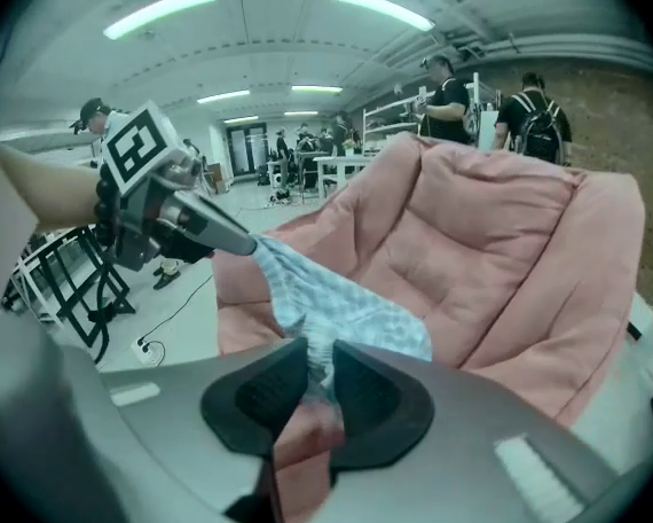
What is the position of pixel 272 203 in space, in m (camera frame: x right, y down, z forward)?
(-1.014, -1.074, 3.020)

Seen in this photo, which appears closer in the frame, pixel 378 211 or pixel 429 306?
pixel 429 306

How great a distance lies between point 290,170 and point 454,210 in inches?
188.95

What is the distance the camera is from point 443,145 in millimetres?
362

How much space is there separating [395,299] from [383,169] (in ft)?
1.19

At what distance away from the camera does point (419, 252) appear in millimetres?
398

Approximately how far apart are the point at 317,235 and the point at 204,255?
0.980ft

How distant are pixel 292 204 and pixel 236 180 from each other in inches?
132.78

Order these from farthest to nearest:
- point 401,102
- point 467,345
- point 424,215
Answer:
1. point 401,102
2. point 424,215
3. point 467,345

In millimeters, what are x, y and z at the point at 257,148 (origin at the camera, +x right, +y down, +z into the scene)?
(-2114, -3417, 4432)

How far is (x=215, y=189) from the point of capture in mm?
4210

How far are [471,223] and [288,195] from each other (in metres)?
3.27

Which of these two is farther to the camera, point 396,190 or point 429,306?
point 396,190

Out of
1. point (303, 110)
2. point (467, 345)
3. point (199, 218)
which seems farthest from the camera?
point (303, 110)

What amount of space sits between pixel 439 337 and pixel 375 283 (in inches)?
8.20

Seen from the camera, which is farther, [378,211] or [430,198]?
[378,211]

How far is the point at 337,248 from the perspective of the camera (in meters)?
0.46

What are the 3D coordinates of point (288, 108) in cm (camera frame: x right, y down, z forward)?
(-112.2, -443.5, 391.0)

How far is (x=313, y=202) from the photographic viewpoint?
9.589 feet

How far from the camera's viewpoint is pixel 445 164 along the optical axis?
340 millimetres

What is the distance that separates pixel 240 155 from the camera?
14.613 ft

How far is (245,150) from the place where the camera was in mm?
4402

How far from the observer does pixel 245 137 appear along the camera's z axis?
419.6 centimetres
